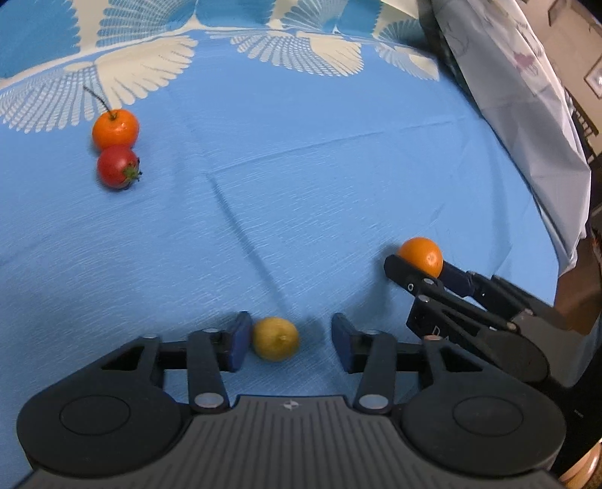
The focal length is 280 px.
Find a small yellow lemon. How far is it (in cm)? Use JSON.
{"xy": [275, 339], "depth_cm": 13.4}
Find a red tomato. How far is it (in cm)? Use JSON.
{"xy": [117, 167], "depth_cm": 15.2}
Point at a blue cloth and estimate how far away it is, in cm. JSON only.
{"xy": [301, 188], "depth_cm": 21.6}
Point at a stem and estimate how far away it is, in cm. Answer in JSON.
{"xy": [113, 116], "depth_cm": 15.6}
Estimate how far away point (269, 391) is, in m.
0.146
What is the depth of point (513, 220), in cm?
32.7
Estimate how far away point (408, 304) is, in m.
0.201
